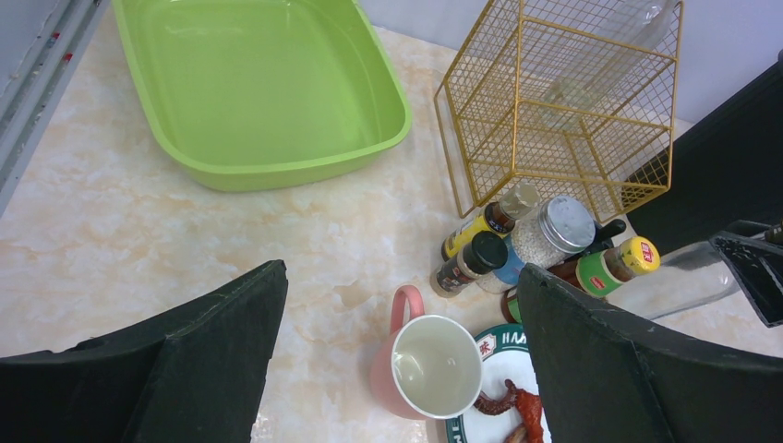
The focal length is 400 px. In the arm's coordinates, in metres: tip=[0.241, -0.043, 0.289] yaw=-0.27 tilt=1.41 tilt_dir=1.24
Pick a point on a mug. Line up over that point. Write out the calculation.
Mug: pixel (425, 373)
Where the gripper would land: (300, 381)
Error right in the picture ≈ 0.119 m
Error up in the picture ≈ 0.011 m
Picture right, in the arm's axes = (cos(yaw), sin(yaw)) = (cos(-0.27), sin(-0.27)) = (0.964, -0.267)
Picture up, in the arm's axes = (-sin(yaw), cos(yaw)) = (0.267, 0.964)
Move = error right × picture right + error up × picture up = 0.119 × (0.964, -0.267) + 0.011 × (0.267, 0.964) = (0.118, -0.021) m
New position = tip + move = (0.241, -0.043) + (0.118, -0.021) = (0.359, -0.064) m
Length of the move = √(0.118² + (-0.021)²) = 0.120 m
Already lined up (within 0.02 m)? 0.120 ≥ 0.02, so no
